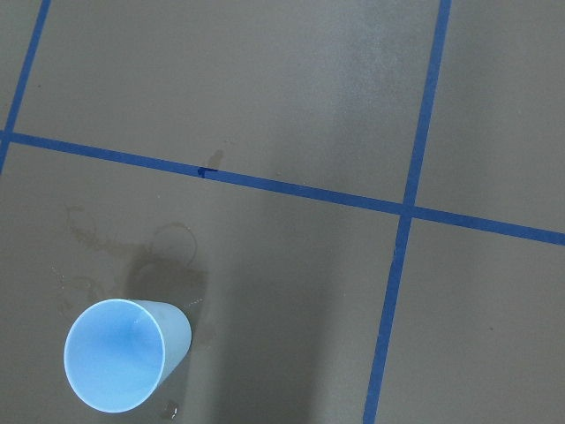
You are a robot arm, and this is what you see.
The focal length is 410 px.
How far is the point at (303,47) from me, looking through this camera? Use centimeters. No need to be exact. ~38 centimetres
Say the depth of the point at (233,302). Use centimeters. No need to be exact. ~36 centimetres
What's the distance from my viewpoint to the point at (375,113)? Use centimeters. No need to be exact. ~37 centimetres
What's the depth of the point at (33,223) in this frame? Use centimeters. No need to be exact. ~39 centimetres
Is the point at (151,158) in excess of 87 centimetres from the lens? nope
